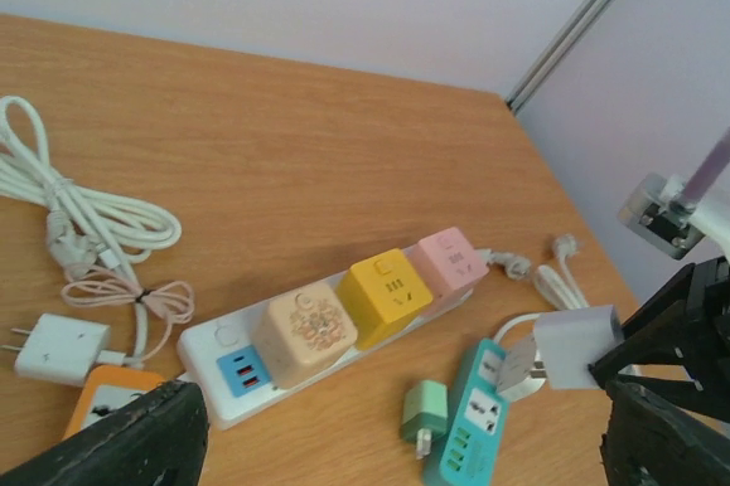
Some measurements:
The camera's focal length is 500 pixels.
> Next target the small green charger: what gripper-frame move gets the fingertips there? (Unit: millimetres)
16 mm right, then 249 mm down, then 232 mm forward
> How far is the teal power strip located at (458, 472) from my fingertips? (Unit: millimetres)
359 mm
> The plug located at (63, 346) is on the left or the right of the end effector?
Left
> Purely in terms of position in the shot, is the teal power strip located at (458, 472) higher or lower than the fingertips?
Lower
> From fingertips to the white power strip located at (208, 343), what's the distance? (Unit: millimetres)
321 mm
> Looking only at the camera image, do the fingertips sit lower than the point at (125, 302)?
Yes
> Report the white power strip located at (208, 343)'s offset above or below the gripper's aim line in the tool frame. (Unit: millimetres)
167 mm down
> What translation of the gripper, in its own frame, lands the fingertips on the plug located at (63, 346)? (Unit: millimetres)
231 mm left, then 140 mm down, then 190 mm forward
